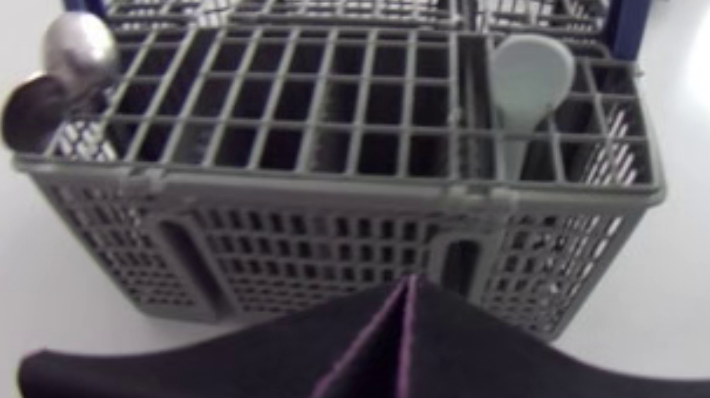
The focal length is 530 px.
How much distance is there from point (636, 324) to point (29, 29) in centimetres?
54.1

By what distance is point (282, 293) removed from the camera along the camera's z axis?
207mm

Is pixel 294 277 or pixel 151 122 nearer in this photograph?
pixel 151 122

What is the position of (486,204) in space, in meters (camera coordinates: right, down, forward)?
(0.037, 0.002, 0.147)

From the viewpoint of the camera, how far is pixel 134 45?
192mm

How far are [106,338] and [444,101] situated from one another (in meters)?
0.205

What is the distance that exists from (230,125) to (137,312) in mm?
143

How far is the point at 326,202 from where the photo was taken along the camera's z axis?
0.156 metres

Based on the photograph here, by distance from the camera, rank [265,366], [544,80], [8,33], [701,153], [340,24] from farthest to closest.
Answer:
1. [8,33]
2. [701,153]
3. [340,24]
4. [544,80]
5. [265,366]

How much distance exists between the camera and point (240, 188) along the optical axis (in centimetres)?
15.5

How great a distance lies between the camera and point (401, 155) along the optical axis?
15.6cm

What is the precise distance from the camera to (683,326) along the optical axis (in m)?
0.230

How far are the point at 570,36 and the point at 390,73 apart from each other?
68mm

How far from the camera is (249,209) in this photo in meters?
0.162

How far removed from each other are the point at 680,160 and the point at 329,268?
24.7 cm

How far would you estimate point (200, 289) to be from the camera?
21.7 centimetres

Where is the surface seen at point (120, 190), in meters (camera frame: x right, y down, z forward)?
(-0.076, -0.001, 0.161)

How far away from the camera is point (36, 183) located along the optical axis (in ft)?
0.547

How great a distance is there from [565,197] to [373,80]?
2.83 inches

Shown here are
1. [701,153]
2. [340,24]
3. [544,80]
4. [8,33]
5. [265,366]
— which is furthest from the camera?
[8,33]

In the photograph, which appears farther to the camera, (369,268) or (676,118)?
(676,118)

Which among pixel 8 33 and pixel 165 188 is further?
pixel 8 33

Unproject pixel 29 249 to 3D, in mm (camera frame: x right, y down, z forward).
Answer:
(-201, 35, 281)
